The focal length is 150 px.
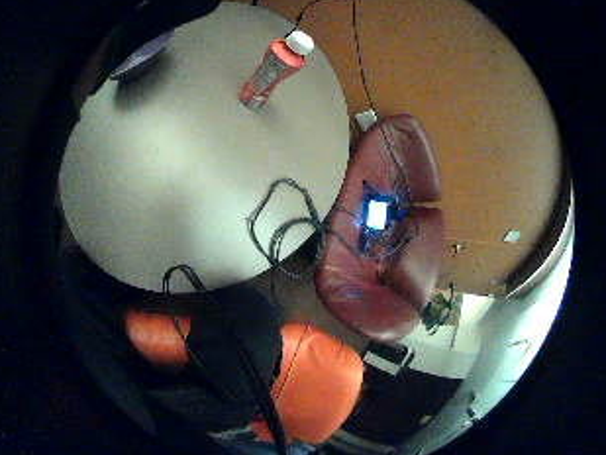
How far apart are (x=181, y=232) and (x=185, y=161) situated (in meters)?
0.121

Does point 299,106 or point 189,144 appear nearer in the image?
point 189,144

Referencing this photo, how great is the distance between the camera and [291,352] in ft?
1.000

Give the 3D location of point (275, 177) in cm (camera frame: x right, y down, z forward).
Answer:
(-6.2, -11.1, 31.6)

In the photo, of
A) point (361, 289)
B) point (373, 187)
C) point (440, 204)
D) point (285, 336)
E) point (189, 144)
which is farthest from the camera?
point (440, 204)

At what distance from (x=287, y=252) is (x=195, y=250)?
0.203 meters

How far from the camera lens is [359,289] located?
0.404 meters

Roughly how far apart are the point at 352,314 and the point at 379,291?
0.215 meters

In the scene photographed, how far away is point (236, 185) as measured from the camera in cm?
26.2

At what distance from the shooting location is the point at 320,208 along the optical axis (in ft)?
1.372

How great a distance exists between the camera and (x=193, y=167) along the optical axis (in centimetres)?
20.5

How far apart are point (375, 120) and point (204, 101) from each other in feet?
2.706

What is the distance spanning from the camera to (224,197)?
9.88 inches

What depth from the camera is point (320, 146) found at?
390mm

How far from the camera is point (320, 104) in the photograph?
36.9cm

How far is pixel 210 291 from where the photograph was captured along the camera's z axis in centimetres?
26.2

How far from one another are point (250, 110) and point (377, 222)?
55.7 centimetres

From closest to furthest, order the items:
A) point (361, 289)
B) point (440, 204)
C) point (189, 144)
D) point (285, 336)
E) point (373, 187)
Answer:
point (189, 144) → point (285, 336) → point (361, 289) → point (373, 187) → point (440, 204)

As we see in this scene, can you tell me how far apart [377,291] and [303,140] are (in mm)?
536

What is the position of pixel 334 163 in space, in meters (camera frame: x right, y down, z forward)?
(0.099, -0.200, 0.435)

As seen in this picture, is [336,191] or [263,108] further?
[336,191]

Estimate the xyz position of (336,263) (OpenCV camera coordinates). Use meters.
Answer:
(0.097, 0.107, 0.422)

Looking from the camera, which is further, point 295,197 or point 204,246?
point 295,197
